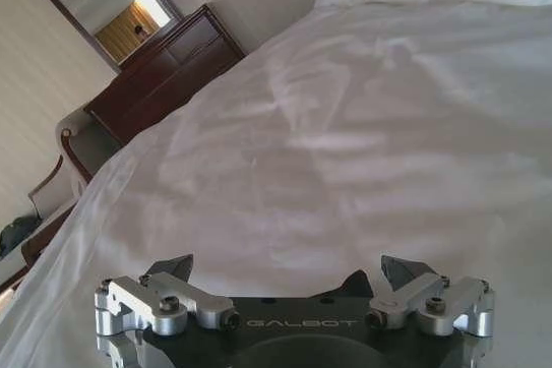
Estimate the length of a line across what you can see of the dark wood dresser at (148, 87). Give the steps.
True span ≈ 114.0 cm
Opposite edges: (102, 124), (223, 29)
Apparent span = √((223 − 102)² + (124 − 29)²) = 154 px
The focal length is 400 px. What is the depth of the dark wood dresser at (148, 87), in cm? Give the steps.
Depth = focal length × true span ÷ apparent span = 400 × 114.0 ÷ 154 = 296.1 cm
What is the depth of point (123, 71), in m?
2.82
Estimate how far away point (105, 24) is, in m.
3.06
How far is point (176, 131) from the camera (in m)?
1.01
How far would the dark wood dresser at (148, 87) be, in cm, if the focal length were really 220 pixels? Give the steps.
Depth = focal length × true span ÷ apparent span = 220 × 114.0 ÷ 154 = 162.9 cm
